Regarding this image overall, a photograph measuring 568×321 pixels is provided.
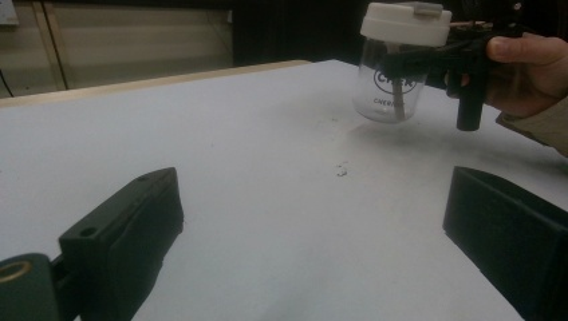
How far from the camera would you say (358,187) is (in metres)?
0.257

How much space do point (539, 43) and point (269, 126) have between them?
0.865 feet

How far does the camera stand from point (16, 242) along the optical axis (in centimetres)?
17.0

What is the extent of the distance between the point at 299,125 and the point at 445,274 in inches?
9.05

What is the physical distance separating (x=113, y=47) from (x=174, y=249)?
1525 millimetres

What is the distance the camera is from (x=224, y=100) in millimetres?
404

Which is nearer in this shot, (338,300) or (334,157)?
(338,300)

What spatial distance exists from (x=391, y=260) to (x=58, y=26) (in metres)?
1.539

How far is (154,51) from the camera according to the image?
5.006ft

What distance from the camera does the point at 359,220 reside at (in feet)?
0.720

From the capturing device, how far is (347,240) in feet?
0.656

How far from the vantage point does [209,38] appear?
5.641 feet

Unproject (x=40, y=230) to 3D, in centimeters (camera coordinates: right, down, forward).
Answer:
(-15.1, 4.4, 17.9)

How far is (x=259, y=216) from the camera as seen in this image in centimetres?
21.2

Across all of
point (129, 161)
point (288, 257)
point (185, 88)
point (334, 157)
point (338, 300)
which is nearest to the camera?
point (338, 300)

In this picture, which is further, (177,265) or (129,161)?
(129,161)

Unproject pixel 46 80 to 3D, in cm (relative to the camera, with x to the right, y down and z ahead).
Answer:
(-102.0, -34.3, 123.6)
